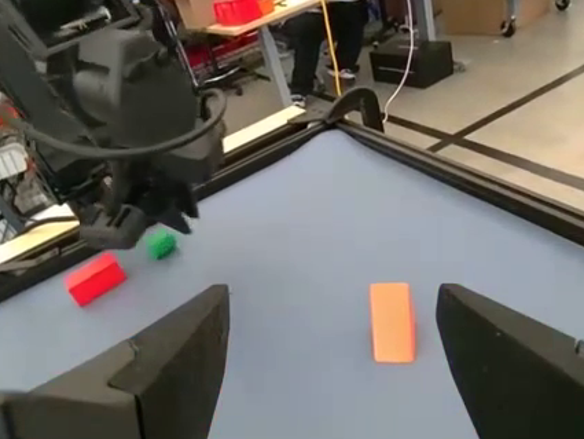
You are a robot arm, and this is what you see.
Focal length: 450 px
1. So how far away from us is the green block near (160, 245) in this picture?
20.7 inches
2. Need to know how much deeper pixel (312, 66) is than the red block near (96, 278).
90.4 inches
3. Find the distance between pixel (463, 238) and the camera.
16.2 inches
4. Say which is more distant from the camera: pixel (528, 344) or pixel (481, 284).
pixel (481, 284)
5. How far does the camera sit from pixel (418, 282)?
15.1 inches
6. Camera-to-pixel (37, 190) range?
100.0 inches
7. At what distance from the camera does pixel (543, 139) appear?
77.3 inches
8. Compute the norm of the vector from the green block near (160, 245) to the red block near (96, 278).
3.1 inches
